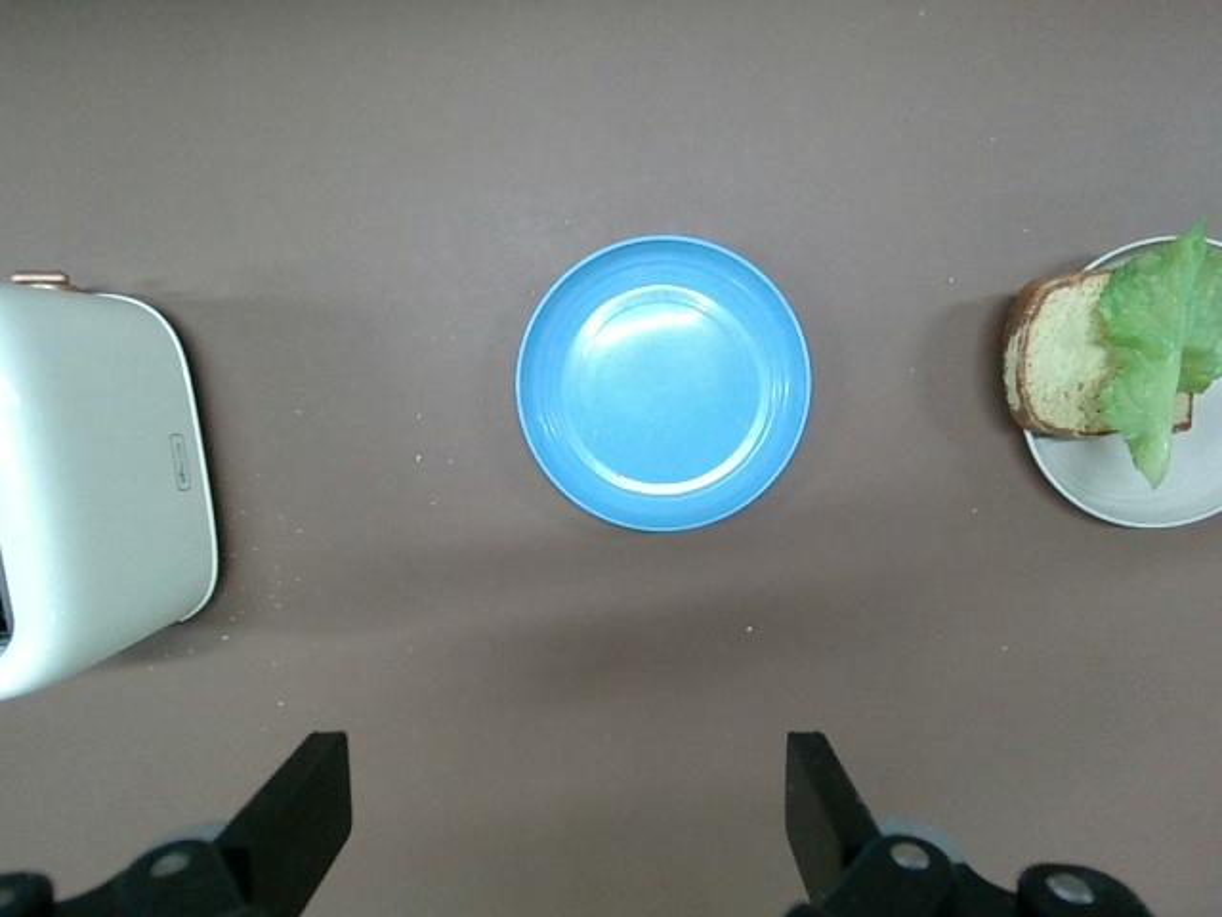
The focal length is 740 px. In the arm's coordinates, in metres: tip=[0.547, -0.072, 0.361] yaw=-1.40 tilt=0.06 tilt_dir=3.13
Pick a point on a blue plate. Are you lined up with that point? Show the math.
Blue plate: at (663, 363)
Spot straight below the gripper: (608, 478)
Gap right in the image ≈ 0.039 m
Gap up in the image ≈ 0.079 m
Image right, in the arm's axes = (cos(yaw), sin(yaw)) = (cos(-1.40), sin(-1.40)) = (0.170, -0.985)
Image up, in the arm's axes = (-sin(yaw), cos(yaw)) = (0.985, 0.170)
Move = gap right × image right + gap up × image up = 0.039 × (0.170, -0.985) + 0.079 × (0.985, 0.170) = (0.084, -0.025) m
Target = tip + move = (0.547, -0.072) + (0.084, -0.025) = (0.631, -0.097) m
Length of the move = √(0.084² + (-0.025)²) = 0.088 m
Lined up (within 0.02 m)? 0.088 ≥ 0.02, so no
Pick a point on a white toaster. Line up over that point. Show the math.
White toaster: at (107, 526)
Spot straight below the gripper: (608, 478)
Gap right in the image ≈ -0.280 m
Gap up in the image ≈ -0.002 m
Image right, in the arm's axes = (cos(yaw), sin(yaw)) = (cos(-1.40), sin(-1.40)) = (0.170, -0.985)
Image up, in the arm's axes = (-sin(yaw), cos(yaw)) = (0.985, 0.170)
Move = gap right × image right + gap up × image up = -0.280 × (0.170, -0.985) + (-0.002) × (0.985, 0.170) = (-0.050, 0.275) m
Target = tip + move = (0.547, -0.072) + (-0.050, 0.275) = (0.497, 0.203) m
Length of the move = √((-0.050)² + 0.275²) = 0.280 m
Lined up to begin with (within 0.02 m)? 0.280 ≥ 0.02, so no
